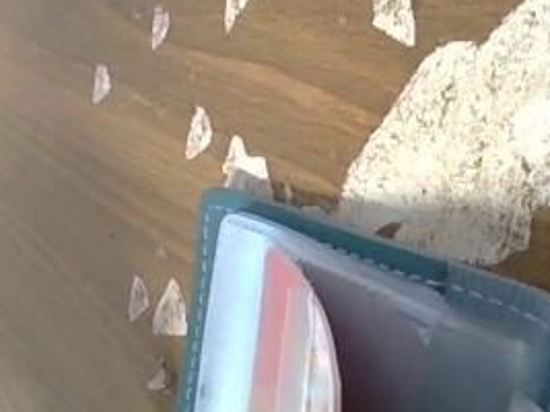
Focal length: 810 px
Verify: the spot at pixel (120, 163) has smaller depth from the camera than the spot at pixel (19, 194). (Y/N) Y
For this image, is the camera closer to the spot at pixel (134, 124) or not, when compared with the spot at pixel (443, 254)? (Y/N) N
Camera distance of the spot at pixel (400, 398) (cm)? The depth is 9.3cm.
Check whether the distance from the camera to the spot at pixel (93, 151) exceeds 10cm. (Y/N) Y
